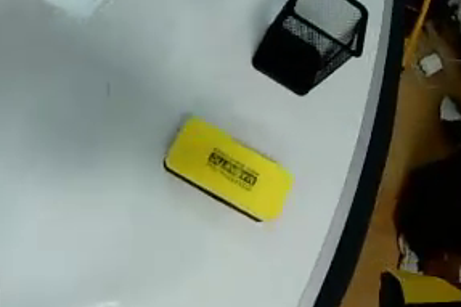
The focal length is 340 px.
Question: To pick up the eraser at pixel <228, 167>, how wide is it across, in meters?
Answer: 0.052

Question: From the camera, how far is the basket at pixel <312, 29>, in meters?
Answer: 0.268

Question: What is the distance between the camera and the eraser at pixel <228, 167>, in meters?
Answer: 0.285

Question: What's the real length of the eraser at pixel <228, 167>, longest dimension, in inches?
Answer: 4.4

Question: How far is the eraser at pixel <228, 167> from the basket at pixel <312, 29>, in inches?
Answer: 5.5

